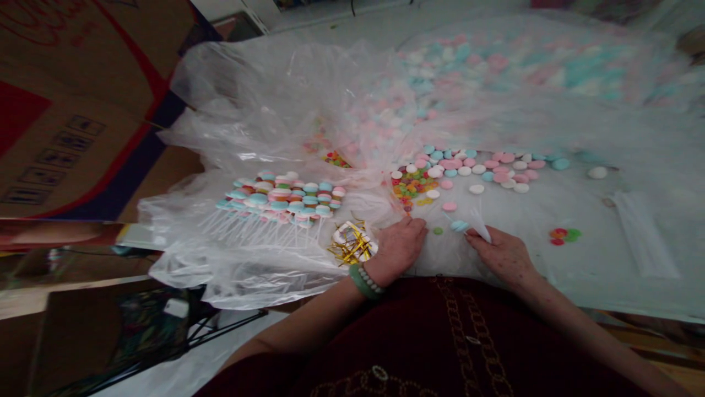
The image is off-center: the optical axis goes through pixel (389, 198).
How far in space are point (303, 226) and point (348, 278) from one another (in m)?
0.186

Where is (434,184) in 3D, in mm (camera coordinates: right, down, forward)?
(97, -41, 380)

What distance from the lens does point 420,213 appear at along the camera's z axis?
0.367 metres

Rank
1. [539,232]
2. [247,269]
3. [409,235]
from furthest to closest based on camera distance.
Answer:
[247,269] → [539,232] → [409,235]

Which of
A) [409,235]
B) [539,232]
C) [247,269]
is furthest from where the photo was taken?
[247,269]

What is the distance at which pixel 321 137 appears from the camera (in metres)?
0.469

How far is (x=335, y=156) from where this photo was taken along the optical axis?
0.444 meters

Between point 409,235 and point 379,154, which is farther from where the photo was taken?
point 379,154

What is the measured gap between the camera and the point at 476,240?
28.4 centimetres

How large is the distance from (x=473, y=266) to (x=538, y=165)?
28.2 cm

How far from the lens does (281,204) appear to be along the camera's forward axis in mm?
338

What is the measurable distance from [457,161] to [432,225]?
18.5 centimetres

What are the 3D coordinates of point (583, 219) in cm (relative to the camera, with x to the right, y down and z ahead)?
(33.5, 4.7, 30.6)

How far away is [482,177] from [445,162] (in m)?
0.085

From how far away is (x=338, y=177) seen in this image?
1.234 ft

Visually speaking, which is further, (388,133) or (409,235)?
(388,133)

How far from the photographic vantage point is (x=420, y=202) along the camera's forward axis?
0.373 m

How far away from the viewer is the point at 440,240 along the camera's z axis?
0.340 meters

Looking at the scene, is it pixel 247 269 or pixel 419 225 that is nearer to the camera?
pixel 419 225

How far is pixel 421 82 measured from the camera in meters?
0.310

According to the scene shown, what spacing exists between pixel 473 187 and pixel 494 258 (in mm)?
176

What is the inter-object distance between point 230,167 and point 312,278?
0.346m

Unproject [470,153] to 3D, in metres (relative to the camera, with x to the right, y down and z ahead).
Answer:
(0.170, -0.126, 0.372)
